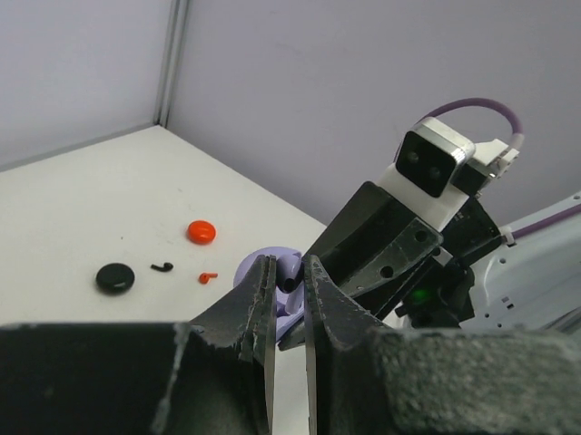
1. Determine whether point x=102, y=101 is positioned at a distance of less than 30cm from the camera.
no
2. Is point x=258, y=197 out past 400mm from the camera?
yes
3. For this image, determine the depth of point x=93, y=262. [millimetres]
511mm
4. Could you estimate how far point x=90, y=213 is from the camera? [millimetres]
578mm
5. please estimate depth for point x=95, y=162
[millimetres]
679mm
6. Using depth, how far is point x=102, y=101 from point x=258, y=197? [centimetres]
37.2cm
